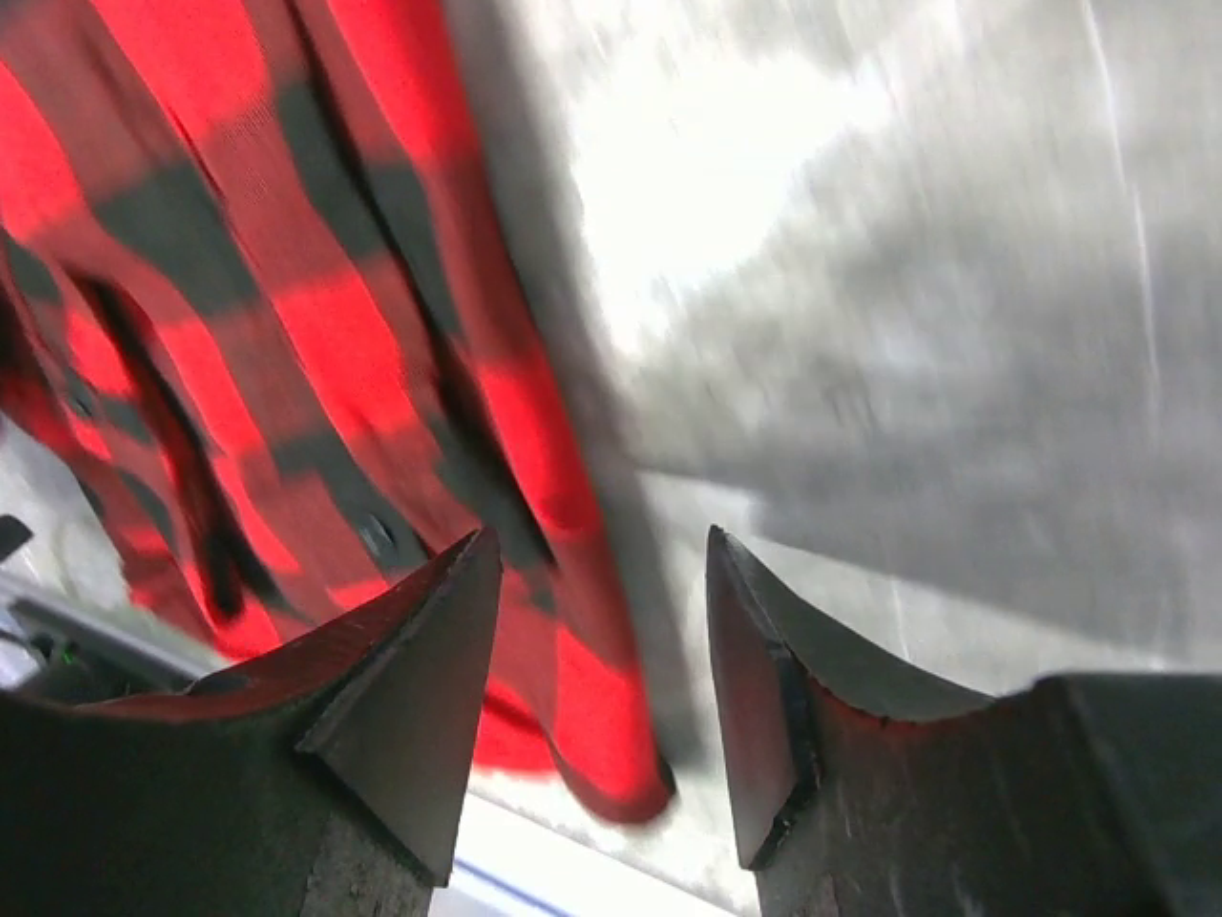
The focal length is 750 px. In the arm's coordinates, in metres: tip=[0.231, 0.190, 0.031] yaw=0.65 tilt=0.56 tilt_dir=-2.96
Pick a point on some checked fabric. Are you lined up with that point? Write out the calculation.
Checked fabric: at (230, 287)
Where the gripper would land: (650, 490)
Error right in the picture ~ -0.106 m
Error up in the picture ~ 0.031 m
Picture right, in the arm's axes = (cos(yaw), sin(yaw)) = (cos(0.65), sin(0.65)) = (0.796, 0.605)
Picture up, in the arm's axes = (-sin(yaw), cos(yaw)) = (-0.605, 0.796)
Move = error right * picture right + error up * picture up = -0.106 * (0.796, 0.605) + 0.031 * (-0.605, 0.796) = (-0.103, -0.039) m
Target = tip + move = (0.231, 0.190) + (-0.103, -0.039) = (0.128, 0.151) m
Length of the move = sqrt((-0.103)**2 + (-0.039)**2) = 0.110 m
Lined up (within 0.02 m)? 0.110 >= 0.02, so no
